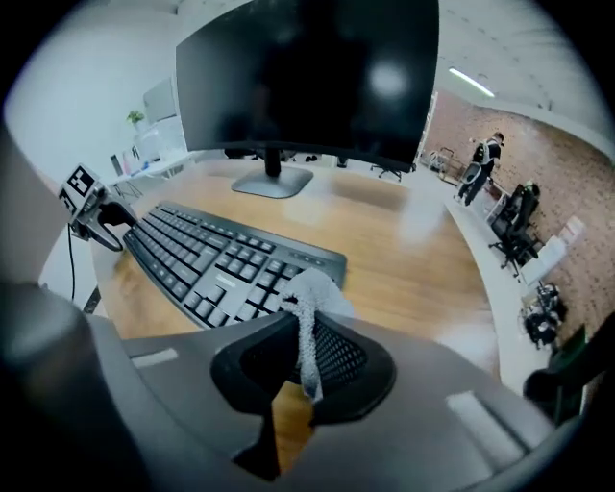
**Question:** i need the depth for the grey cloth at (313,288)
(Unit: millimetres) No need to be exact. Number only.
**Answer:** 113

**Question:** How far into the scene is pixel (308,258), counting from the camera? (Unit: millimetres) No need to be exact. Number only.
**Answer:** 176

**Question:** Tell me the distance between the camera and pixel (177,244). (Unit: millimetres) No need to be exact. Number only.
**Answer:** 175

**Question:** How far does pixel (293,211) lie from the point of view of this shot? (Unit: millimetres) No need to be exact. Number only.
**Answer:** 271

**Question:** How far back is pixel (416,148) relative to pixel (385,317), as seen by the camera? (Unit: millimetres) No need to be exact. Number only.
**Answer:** 47

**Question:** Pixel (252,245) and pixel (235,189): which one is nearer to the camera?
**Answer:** pixel (252,245)

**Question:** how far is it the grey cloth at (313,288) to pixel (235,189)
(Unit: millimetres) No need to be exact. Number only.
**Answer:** 328

